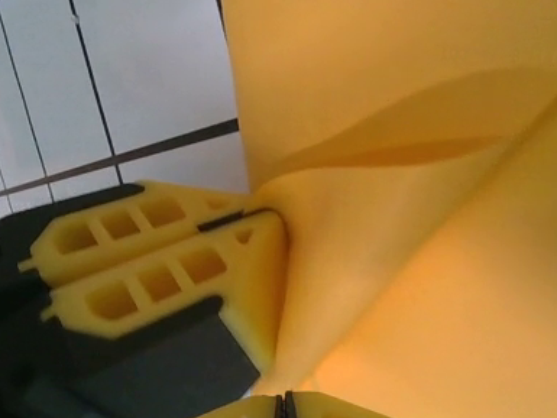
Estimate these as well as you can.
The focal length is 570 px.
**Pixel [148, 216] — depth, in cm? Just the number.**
15

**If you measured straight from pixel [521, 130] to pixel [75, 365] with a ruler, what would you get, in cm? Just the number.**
10

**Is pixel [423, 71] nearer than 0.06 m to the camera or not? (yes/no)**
no

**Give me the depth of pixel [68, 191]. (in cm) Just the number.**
30

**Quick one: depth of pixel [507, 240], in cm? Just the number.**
11

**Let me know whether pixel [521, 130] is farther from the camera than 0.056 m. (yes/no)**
yes

